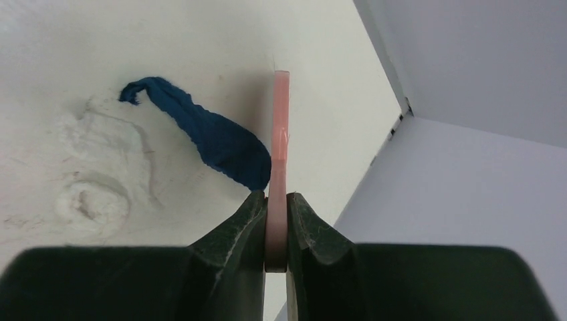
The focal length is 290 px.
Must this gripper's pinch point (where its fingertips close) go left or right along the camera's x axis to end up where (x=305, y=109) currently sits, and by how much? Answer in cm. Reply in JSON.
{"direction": "right", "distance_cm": 2.9}

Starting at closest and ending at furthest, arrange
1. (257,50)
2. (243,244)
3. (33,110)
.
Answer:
(243,244), (33,110), (257,50)

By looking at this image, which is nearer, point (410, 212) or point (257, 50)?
point (257, 50)

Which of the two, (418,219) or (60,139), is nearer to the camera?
(60,139)

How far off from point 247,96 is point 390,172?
0.996 feet

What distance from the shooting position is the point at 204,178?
0.867ft

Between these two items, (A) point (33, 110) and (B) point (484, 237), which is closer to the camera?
(A) point (33, 110)

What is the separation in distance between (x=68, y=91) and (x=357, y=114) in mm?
313

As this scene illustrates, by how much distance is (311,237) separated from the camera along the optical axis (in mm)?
83

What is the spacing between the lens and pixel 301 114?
0.319m

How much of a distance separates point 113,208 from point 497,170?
0.453 meters

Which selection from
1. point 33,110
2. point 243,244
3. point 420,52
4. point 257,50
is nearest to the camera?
point 243,244

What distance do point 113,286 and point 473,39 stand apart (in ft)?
1.201

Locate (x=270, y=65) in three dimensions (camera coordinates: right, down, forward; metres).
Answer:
(-0.010, -0.089, 0.273)

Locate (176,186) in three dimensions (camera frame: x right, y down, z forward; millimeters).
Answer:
(-90, 23, 249)

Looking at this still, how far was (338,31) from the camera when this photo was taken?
316 millimetres

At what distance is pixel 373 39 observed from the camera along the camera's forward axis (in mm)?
360

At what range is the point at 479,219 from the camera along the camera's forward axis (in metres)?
0.374

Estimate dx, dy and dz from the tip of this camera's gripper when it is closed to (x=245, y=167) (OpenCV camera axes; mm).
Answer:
(-32, -11, 129)

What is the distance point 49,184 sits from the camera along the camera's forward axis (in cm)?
18.9

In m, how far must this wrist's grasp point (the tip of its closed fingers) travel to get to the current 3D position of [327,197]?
0.263

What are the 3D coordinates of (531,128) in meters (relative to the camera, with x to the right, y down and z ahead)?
(0.311, -0.039, 0.355)

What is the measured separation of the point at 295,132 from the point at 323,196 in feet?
0.377

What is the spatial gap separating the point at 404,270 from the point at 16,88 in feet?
0.720

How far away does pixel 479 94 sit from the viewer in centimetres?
35.7

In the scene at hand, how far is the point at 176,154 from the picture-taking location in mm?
240

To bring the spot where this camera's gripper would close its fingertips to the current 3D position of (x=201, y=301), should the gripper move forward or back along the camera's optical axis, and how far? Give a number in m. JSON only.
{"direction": "back", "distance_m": 0.110}
